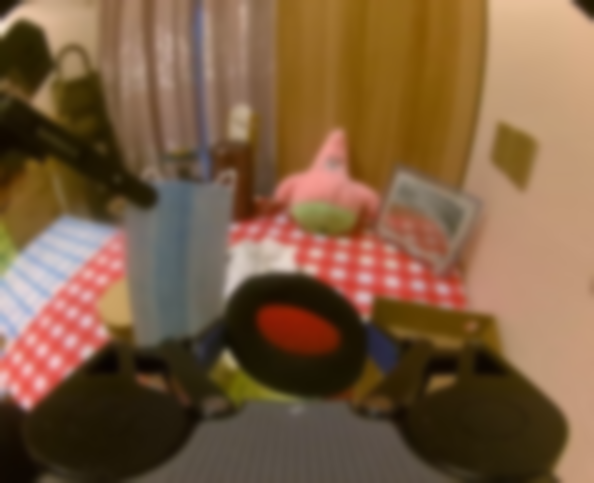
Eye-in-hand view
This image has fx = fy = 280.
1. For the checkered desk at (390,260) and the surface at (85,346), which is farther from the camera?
The checkered desk at (390,260)
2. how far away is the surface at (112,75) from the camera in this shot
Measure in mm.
1476mm
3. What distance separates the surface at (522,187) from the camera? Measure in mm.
318mm
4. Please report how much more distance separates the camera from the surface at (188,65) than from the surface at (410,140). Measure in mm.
710mm
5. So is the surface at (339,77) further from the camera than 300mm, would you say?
Yep
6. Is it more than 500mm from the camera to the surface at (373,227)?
Yep
